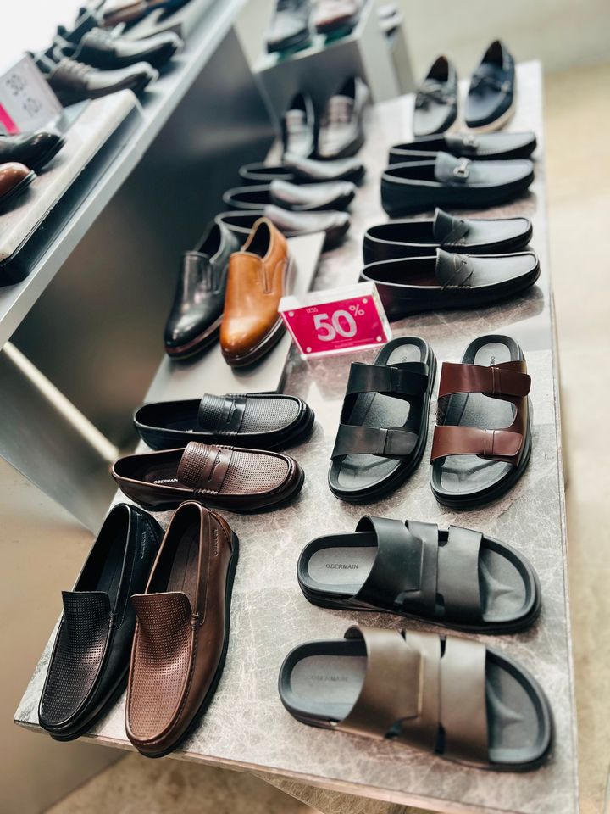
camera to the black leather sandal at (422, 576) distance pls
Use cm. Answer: ~85.2 cm
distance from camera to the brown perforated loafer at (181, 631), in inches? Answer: ~35.5 in
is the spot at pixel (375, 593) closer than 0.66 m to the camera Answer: no
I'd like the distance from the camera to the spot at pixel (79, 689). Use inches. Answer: ~36.7 in
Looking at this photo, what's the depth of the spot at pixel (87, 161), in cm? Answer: ~125.4 cm
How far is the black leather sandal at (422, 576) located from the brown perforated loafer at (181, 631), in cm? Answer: ~27.7 cm
